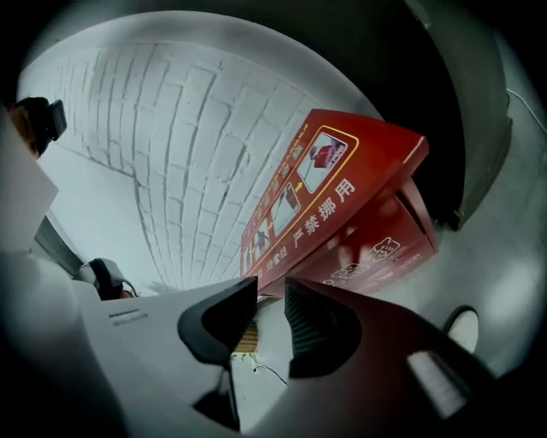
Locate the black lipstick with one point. not in this picture
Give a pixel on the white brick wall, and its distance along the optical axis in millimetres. (172, 129), 226 mm
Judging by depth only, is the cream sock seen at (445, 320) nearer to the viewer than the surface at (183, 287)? not visible
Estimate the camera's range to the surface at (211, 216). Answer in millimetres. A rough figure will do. about 416 mm
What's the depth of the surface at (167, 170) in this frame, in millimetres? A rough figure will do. about 293 mm
